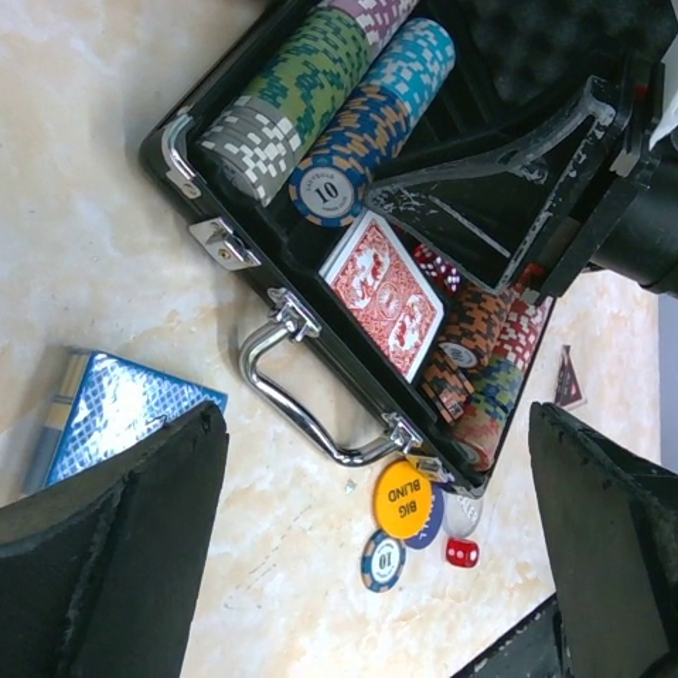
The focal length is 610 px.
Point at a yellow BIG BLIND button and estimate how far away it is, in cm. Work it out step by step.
Location: (402, 490)
Opposite edges: (386, 533), (416, 472)
Span in the image = √((416 - 386)² + (533 - 472)²) = 68 px
Actual span ≈ 4.3 cm
Depth = focal length · actual span / span in the image = 610 · 4.3 / 68 = 38.6 cm
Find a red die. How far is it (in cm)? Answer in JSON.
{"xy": [460, 549], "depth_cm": 43.2}
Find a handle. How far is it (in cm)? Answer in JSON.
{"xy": [293, 324], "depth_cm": 28.8}
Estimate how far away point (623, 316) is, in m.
0.707
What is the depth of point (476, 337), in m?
0.384
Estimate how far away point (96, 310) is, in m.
0.250
